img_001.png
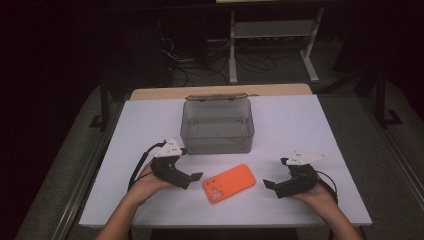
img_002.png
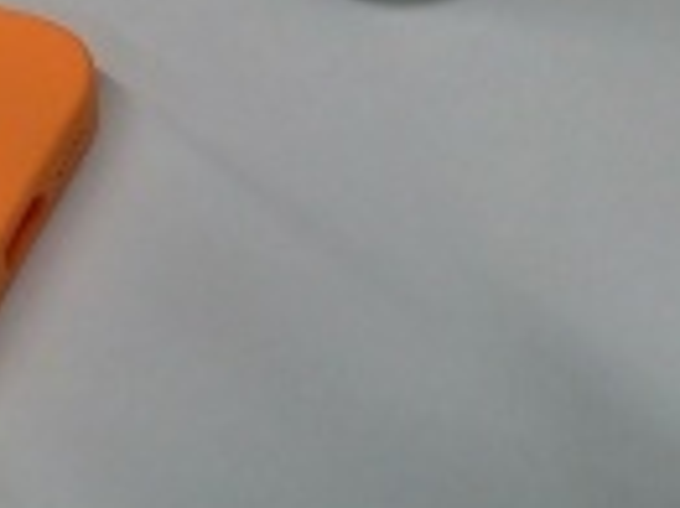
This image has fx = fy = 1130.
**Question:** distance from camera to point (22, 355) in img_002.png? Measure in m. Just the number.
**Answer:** 0.152

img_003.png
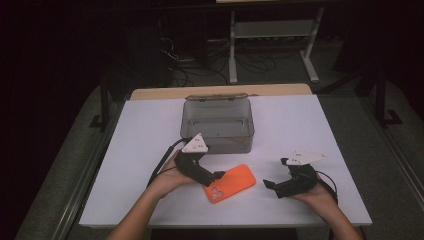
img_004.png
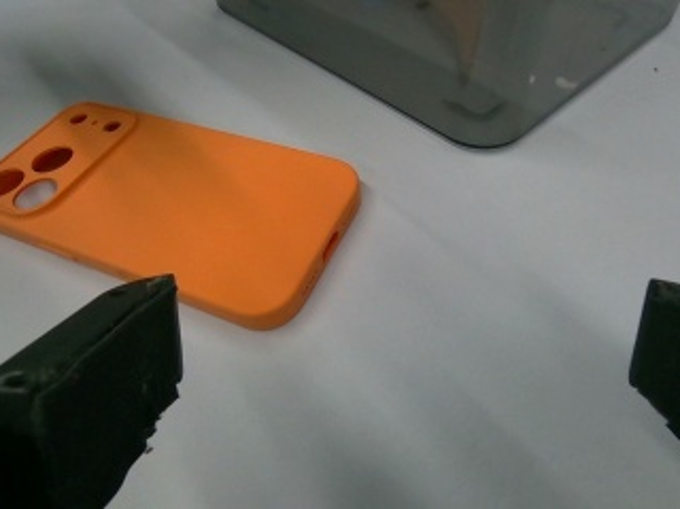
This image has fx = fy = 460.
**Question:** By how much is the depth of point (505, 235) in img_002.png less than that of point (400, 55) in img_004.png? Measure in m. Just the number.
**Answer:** 0.068

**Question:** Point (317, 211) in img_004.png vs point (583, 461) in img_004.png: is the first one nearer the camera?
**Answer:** No.

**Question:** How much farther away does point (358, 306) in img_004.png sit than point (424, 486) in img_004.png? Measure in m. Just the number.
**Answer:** 0.035

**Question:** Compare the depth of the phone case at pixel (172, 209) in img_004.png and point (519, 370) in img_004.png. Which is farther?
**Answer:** phone case at pixel (172, 209) in img_004.png

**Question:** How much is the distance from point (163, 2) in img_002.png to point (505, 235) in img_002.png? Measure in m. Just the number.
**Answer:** 0.072

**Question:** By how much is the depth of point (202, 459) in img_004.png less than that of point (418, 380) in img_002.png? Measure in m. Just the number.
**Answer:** 0.026

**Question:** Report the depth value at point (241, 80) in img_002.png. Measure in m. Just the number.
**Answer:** 0.187

